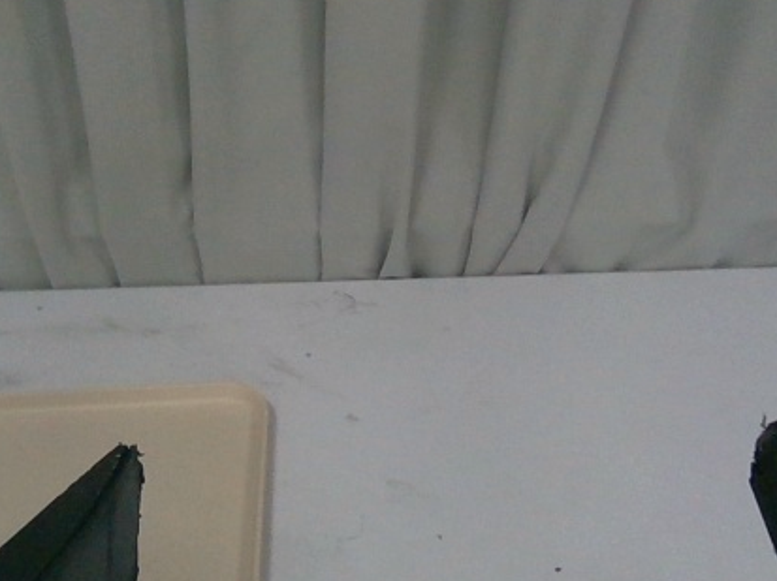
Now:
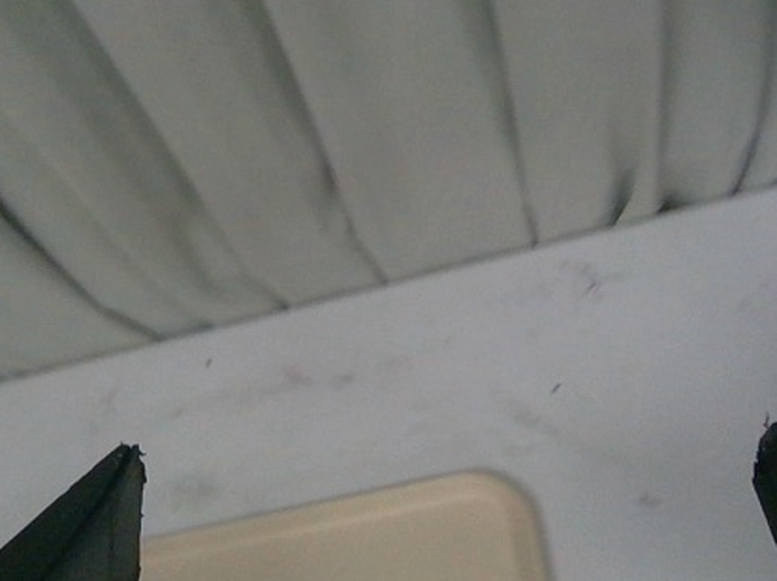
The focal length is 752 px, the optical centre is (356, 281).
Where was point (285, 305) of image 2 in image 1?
[117, 282]
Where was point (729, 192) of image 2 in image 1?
[456, 273]
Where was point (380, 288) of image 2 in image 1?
[197, 285]
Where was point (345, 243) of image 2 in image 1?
[181, 230]
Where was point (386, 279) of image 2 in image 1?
[203, 279]
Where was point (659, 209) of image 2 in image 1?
[409, 274]
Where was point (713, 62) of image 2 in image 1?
[449, 161]
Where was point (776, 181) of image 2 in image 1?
[486, 273]
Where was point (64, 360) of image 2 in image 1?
out of view
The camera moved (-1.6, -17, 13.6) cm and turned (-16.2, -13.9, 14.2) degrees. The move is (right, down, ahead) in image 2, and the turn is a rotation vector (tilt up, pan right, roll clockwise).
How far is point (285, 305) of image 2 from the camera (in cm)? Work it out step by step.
Match in image 1: (117, 282)
Lens distortion: small
Corrected for the turn = (117, 282) rotated by (16.2, 13.9, -14.2) degrees = (283, 106)
Shift in y = 106 − 305 = -199 px
Pixels from centre = 106 − 281 = -175 px
Depth = (focal length × move down − pixels from centre × move ahead) / shift = (752 × (-17) − (-175) × 13.6) / (-199) = (-12784 − (-2380)) / (-199) = -10404 / (-199) = 52.3 cm
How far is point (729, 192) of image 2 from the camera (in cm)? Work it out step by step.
Match in image 1: (456, 273)
Lens distortion: small
Corrected for the turn = (456, 273) rotated by (16.2, 13.9, -14.2) degrees = (627, -5)
Shift in y = -5 − 192 = -197 px
Pixels from centre = -5 − 281 = -286 px
Depth = (focal length × move down − pixels from centre × move ahead) / shift = (752 × (-17) − (-286) × 13.6) / (-197) = (-12784 − (-3889.6)) / (-197) = -8894.4 / (-197) = 45.1 cm
